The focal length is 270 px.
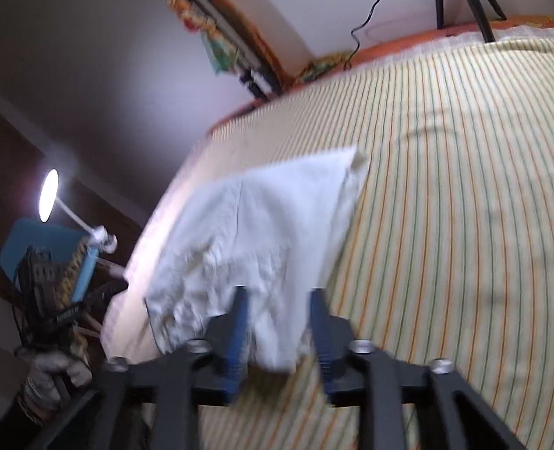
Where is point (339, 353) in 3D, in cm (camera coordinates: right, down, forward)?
(1.9, 3.8, 7.3)

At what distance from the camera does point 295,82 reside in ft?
1.57

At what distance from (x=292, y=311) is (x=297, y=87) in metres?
0.42

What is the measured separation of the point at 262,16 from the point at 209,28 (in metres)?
0.10

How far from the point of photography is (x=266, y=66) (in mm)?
467

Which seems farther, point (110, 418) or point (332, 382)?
point (332, 382)

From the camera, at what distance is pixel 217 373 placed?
0.226 ft

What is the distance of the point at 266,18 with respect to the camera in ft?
1.34

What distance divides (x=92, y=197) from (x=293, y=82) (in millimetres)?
1515

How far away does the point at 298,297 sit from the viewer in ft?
0.57

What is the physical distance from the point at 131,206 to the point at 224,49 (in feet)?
4.83

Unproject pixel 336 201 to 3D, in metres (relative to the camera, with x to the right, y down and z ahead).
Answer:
(0.046, -0.018, 0.203)

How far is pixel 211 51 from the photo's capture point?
44.0cm

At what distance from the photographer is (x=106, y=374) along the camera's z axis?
61mm

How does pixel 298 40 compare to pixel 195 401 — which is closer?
pixel 195 401

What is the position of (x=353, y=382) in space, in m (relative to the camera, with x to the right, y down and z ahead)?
(0.021, 0.044, 0.063)

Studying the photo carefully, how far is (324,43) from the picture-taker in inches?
16.95

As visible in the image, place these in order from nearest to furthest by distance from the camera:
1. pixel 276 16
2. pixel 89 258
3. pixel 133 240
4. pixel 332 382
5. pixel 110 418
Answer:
pixel 110 418 → pixel 332 382 → pixel 276 16 → pixel 89 258 → pixel 133 240

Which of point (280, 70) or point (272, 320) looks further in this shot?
point (280, 70)

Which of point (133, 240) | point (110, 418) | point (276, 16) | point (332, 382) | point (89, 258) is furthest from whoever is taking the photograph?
point (133, 240)

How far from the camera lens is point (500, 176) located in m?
0.13

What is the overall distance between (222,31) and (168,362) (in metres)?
0.54

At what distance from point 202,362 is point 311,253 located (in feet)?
0.41
